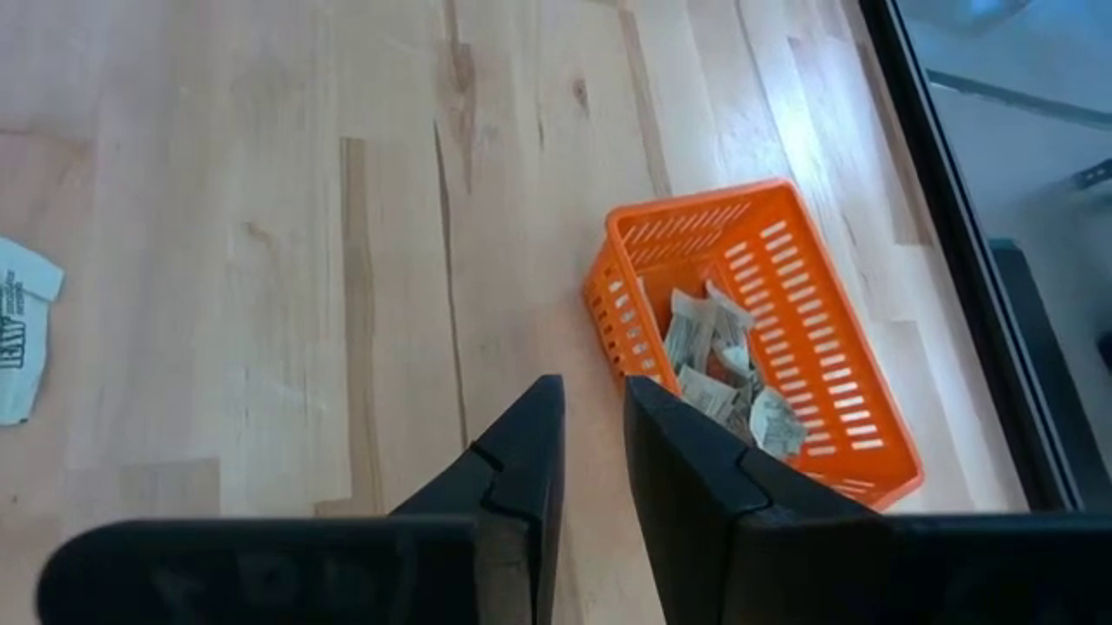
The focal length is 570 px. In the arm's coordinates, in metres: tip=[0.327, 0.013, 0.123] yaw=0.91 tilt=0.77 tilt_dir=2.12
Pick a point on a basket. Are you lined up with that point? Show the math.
Basket: pixel (732, 236)
Where the gripper would land if it went straight down: (466, 464)
Error right in the image ≈ 0.131 m
Error up in the image ≈ 0.118 m
Image right, in the arm's axes = (cos(yaw), sin(yaw)) = (cos(0.91), sin(0.91)) = (0.614, 0.790)
Image up, in the arm's axes = (-sin(yaw), cos(yaw)) = (-0.790, 0.614)
Move = error right × image right + error up × image up = 0.131 × (0.614, 0.790) + 0.118 × (-0.790, 0.614) = (-0.013, 0.176) m
New position = tip + move = (0.327, 0.013) + (-0.013, 0.176) = (0.314, 0.189) m
Length of the move = √((-0.013)² + 0.176²) = 0.176 m
Lined up (within 0.02 m)? 0.176 ≥ 0.02, so no
